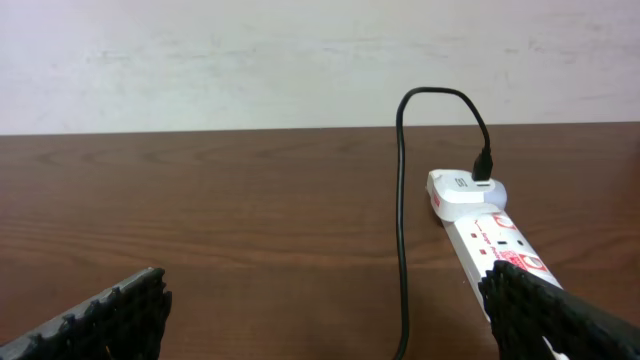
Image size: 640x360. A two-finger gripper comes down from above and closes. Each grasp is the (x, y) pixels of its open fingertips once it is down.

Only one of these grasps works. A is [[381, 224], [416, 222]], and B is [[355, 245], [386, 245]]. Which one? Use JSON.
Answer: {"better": "A", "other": "misses"}

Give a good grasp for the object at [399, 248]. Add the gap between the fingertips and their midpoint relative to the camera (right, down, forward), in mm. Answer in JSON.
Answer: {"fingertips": [[385, 226], [412, 227]], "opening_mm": 28, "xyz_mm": [91, 54, 360]}

